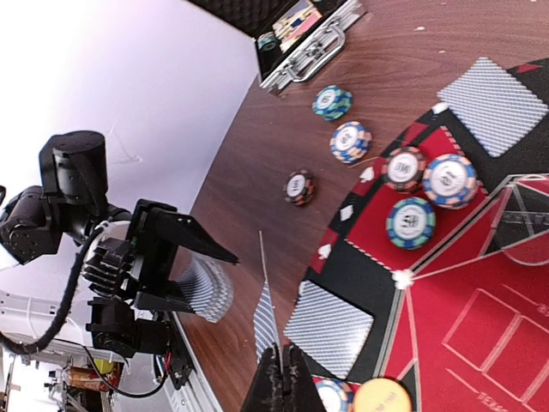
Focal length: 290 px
[INFO] the surface at [471, 183] z distance from camera: 17cm
[INFO] viewer distance to the surface at [404, 37]: 28cm
[INFO] farthest of the surface at [432, 125] and the surface at [501, 373]: the surface at [432, 125]
[INFO] measured depth of the surface at [467, 104]: 20cm
[INFO] the surface at [487, 182] to the surface at [404, 37] straight line: 21cm
[INFO] the surface at [95, 206] depth (from camera): 25cm
